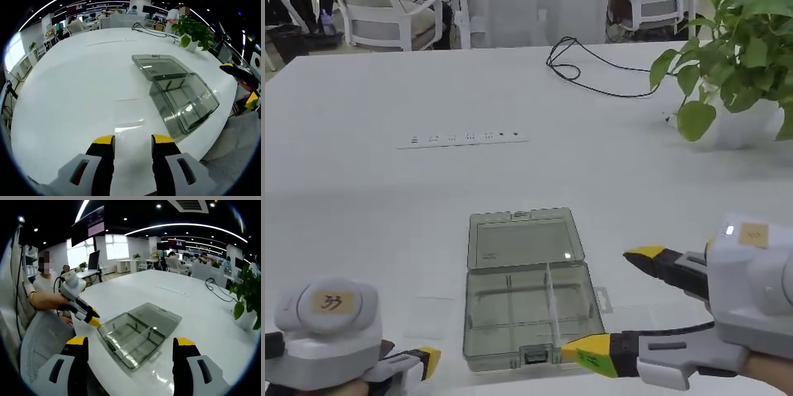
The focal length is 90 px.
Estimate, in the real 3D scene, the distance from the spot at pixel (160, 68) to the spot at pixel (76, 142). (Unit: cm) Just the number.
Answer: 25.2
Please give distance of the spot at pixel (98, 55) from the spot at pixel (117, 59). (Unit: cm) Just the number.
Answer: 8.5
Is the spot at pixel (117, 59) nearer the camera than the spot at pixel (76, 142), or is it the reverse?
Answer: spot at pixel (76, 142)
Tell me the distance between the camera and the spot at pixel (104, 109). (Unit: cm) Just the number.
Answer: 15.6
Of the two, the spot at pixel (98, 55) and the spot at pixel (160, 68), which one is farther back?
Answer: spot at pixel (98, 55)
